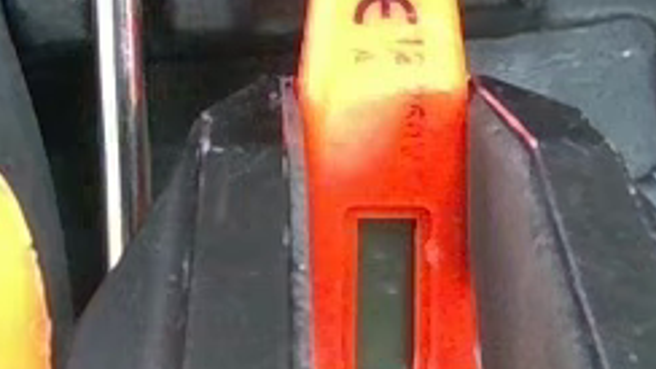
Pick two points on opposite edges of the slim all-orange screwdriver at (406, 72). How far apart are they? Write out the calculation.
Real size ~ 1.5 cm
Endpoints: (299, 72), (466, 72)
Size in pixels = 466 - 299 = 167 px
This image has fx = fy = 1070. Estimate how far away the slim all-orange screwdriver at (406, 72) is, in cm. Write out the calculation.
Distance from the camera = focal length * real size / size in pixels = 1070 * 1.5 / 167 = 9.6 cm
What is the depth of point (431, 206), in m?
0.092
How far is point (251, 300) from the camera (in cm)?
6.7
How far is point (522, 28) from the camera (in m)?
0.118
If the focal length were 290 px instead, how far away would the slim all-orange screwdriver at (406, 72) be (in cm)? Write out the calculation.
Distance from the camera = focal length * real size / size in pixels = 290 * 1.5 / 167 = 2.6 cm
